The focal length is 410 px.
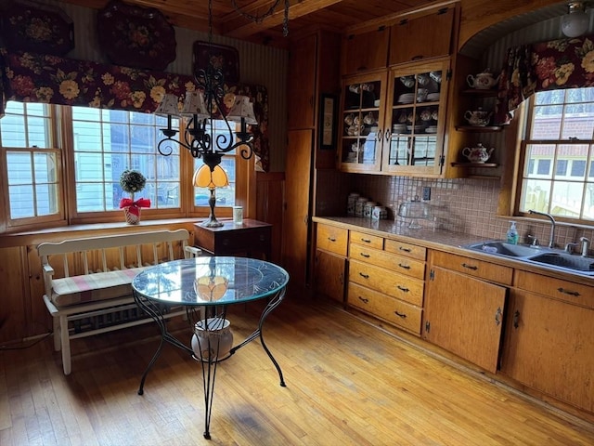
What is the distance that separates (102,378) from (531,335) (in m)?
2.68

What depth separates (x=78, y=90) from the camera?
3061 mm

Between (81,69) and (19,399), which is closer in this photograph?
(19,399)

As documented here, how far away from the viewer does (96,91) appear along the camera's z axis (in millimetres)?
3133

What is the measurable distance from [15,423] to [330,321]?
91.0 inches

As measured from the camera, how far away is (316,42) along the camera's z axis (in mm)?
3783

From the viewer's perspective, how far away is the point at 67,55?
3057 millimetres

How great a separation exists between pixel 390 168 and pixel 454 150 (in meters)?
0.56

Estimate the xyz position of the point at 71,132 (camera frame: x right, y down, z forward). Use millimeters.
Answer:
(-1794, -718, 3279)

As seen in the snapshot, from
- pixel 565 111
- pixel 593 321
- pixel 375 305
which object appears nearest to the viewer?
pixel 593 321

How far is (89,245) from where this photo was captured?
310 centimetres

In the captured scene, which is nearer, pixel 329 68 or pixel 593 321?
pixel 593 321

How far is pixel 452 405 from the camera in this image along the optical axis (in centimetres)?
248

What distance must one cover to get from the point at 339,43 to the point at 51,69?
240 centimetres

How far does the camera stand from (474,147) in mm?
3166

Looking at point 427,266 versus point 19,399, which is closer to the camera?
point 19,399

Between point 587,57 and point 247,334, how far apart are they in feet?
9.94

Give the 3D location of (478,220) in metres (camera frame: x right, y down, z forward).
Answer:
(1.44, -0.02, 3.28)

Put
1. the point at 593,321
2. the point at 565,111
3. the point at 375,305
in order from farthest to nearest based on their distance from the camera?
the point at 375,305 > the point at 565,111 > the point at 593,321

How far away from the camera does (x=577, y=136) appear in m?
2.79

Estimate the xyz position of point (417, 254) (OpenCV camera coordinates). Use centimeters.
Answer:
(90, 23, 308)

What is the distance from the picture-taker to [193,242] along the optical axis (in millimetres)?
3871

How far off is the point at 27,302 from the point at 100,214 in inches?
34.1
